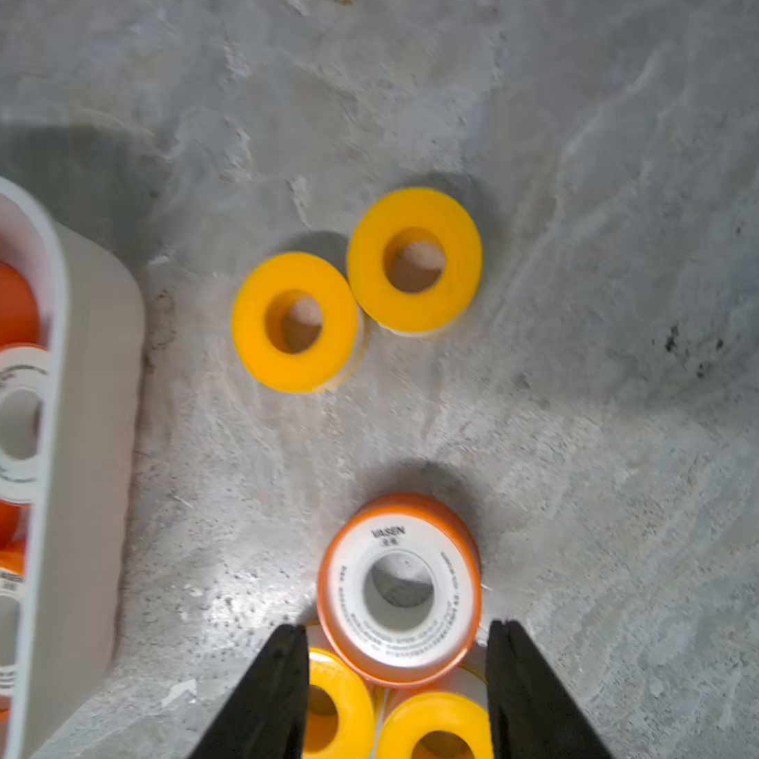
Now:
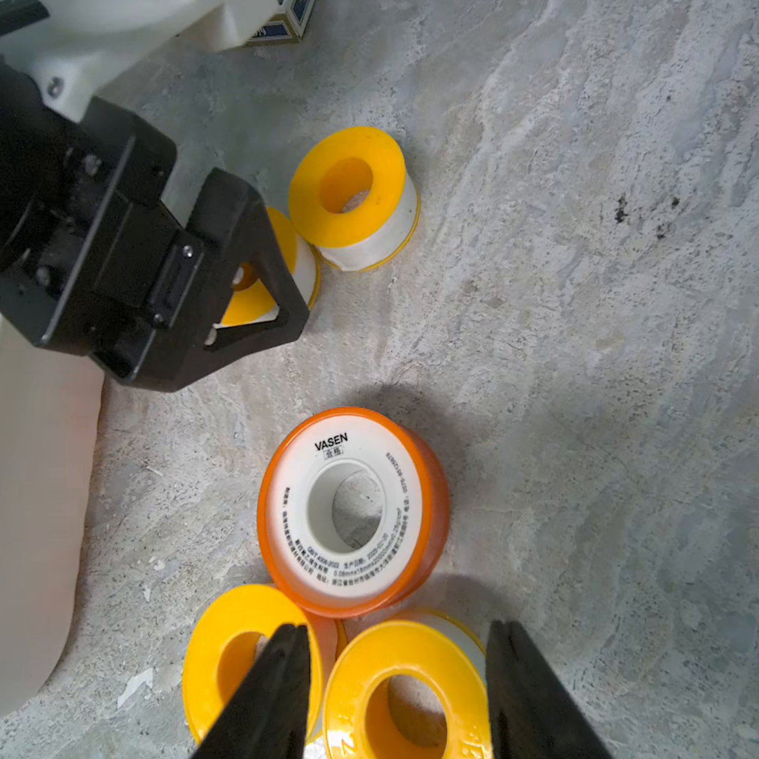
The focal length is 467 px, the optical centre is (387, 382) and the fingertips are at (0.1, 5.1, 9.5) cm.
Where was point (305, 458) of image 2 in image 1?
[361, 541]
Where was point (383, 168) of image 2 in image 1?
[457, 251]
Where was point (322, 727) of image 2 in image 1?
out of view
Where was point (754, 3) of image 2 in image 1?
out of view
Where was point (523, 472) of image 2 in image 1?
[547, 563]
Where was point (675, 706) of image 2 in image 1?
[632, 744]
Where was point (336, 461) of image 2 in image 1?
[392, 551]
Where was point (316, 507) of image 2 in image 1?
[366, 579]
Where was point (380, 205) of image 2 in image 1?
[450, 297]
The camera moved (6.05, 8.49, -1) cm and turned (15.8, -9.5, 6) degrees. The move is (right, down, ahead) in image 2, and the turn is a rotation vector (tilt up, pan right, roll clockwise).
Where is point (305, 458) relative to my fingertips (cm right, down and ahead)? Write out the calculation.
In image 1: (361, 541)
Lens distortion: small
Without the rotation = (361, 541) rotated by (-15.8, 9.5, -6) degrees = (468, 704)
Parallax in y = 704 - 458 = 246 px
Pixels from centre = 704 - 382 = 322 px
Depth = (focal length * move down - pixels from centre * move ahead) / parallax = (467 * 8.49 - 322 * (-1)) / 246 = (3964.83 - (-322)) / 246 = 4286.83 / 246 = 17.4 cm
Right of the camera ~ -3.1 cm
Down from the camera ~ 2.6 cm
From the fingertips = (right, down, depth) - fingertips = (-3.1, 2.6, 17.4) - (0.1, 5.1, 9.5) = (-3.2, -2.5, 7.9) cm
Between the fingers? no
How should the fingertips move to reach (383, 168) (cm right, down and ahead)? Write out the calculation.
In image 1: (457, 251)
Lens distortion: small
Without the rotation = (457, 251) rotated by (-15.8, 9.5, -6) degrees = (527, 370)
Parallax in y = 370 - 168 = 202 px
Pixels from centre = 370 - 382 = -12 px
Depth = (focal length * move down - pixels from centre * move ahead) / parallax = (467 * 8.49 - (-12) * (-1)) / 202 = (3964.83 - 12) / 202 = 3952.83 / 202 = 19.6 cm
Right of the camera ~ -0.2 cm
Down from the camera ~ -8.4 cm
From the fingertips = (right, down, depth) - fingertips = (-0.2, -8.4, 19.6) - (0.1, 5.1, 9.5) = (-0.3, -13.5, 10.1) cm
Between the fingers? no
